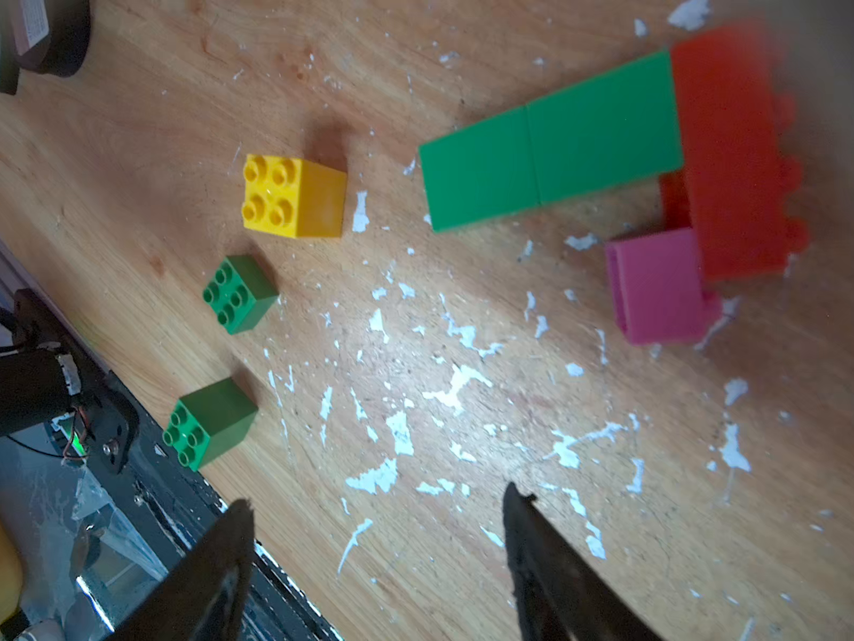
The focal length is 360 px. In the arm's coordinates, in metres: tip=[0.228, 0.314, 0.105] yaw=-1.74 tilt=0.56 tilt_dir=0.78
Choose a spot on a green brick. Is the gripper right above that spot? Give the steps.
Green brick: at (213, 415)
Going straight down, the gripper lands at: (466, 401)
Error right in the image ≈ -0.146 m
Error up in the image ≈ -0.026 m
Image right, in the arm's axes = (cos(yaw), sin(yaw)) = (cos(-1.74), sin(-1.74)) = (-0.168, -0.986)
Image up, in the arm's axes = (-sin(yaw), cos(yaw)) = (0.986, -0.168)
Move = error right × image right + error up × image up = -0.146 × (-0.168, -0.986) + (-0.026) × (0.986, -0.168) = (-0.001, 0.148) m
New position = tip + move = (0.228, 0.314) + (-0.001, 0.148) = (0.227, 0.462) m
Length of the move = √((-0.001)² + 0.148²) = 0.148 m
Lined up (within 0.02 m)? 0.148 ≥ 0.02, so no
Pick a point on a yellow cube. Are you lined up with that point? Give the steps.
Yellow cube: at (295, 192)
Going straight down, the gripper lands at: (466, 401)
Error right in the image ≈ -0.067 m
Error up in the image ≈ 0.089 m
Image right, in the arm's axes = (cos(yaw), sin(yaw)) = (cos(-1.74), sin(-1.74)) = (-0.168, -0.986)
Image up, in the arm's axes = (-sin(yaw), cos(yaw)) = (0.986, -0.168)
Move = error right × image right + error up × image up = -0.067 × (-0.168, -0.986) + 0.089 × (0.986, -0.168) = (0.099, 0.051) m
New position = tip + move = (0.228, 0.314) + (0.099, 0.051) = (0.327, 0.365) m
Length of the move = √(0.099² + 0.051²) = 0.111 m
Lined up (within 0.02 m)? 0.111 ≥ 0.02, so no
